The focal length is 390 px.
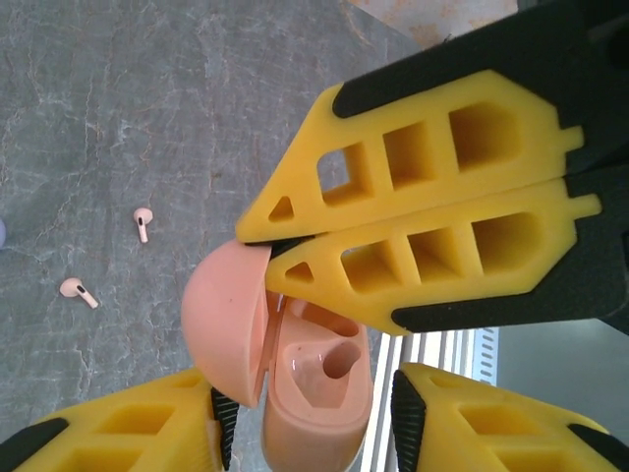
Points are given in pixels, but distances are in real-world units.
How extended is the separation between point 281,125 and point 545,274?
42.8cm

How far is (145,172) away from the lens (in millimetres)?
383

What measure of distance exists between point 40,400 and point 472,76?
0.368 meters

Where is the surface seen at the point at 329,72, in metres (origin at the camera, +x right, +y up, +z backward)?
(0.027, 0.222, -0.520)

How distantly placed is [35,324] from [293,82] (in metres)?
0.380

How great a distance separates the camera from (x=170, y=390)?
2.87 inches

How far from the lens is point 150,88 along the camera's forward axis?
0.411 m

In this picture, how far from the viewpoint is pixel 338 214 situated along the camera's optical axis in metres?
0.074

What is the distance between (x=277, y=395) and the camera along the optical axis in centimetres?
7.0

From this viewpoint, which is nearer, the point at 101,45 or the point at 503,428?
the point at 503,428

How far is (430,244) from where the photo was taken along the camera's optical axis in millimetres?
79

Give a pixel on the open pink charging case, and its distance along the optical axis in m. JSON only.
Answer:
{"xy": [319, 418], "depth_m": 0.067}

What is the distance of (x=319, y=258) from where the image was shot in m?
0.078

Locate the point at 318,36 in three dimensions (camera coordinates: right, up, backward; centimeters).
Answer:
(1.3, 27.7, -53.2)

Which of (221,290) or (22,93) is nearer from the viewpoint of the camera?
(221,290)

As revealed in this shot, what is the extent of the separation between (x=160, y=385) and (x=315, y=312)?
37 millimetres

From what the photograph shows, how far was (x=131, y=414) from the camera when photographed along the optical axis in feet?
0.223

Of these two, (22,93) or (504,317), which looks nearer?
(504,317)
